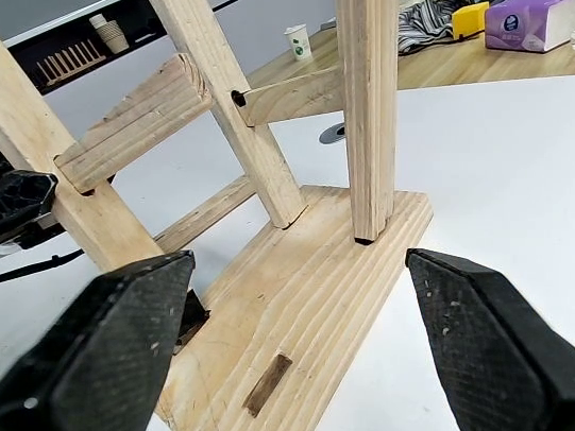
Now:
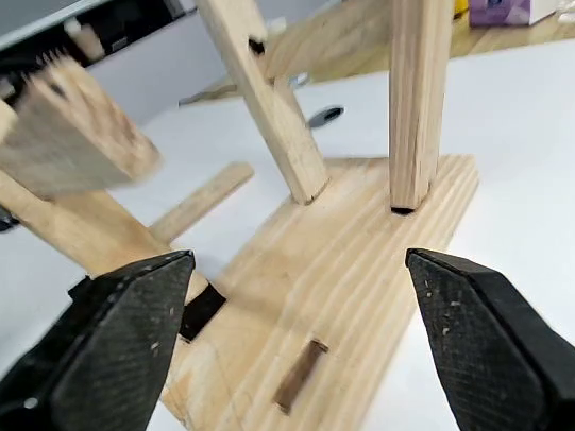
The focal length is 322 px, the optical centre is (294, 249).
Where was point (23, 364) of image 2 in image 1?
on the gripper
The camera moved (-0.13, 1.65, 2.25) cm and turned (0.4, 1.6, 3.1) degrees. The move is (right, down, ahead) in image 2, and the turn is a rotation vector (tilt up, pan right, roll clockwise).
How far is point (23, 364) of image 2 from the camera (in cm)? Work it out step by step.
Match in image 1: it moves with the camera, so can't triangulate
Estimated depth ≈ 5.3 cm
